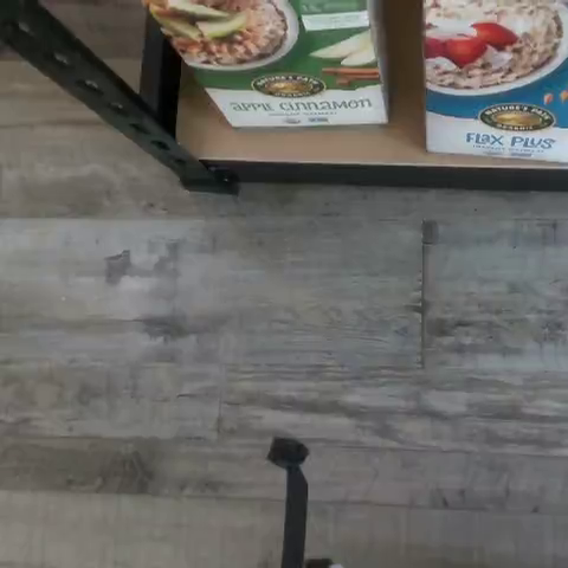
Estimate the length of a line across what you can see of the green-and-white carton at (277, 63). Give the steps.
Actual span ~ 12.6 cm
Edges: (187, 63), (383, 63)
Apparent span = 383 - 187 = 196 px
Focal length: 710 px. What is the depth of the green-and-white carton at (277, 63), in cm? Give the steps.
Distance = focal length * actual span / apparent span = 710 * 12.6 / 196 = 45.6 cm
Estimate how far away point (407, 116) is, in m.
0.56
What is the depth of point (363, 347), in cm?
62.8
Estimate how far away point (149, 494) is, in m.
0.63
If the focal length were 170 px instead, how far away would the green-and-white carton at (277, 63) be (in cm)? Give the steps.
Distance = focal length * actual span / apparent span = 170 * 12.6 / 196 = 10.9 cm
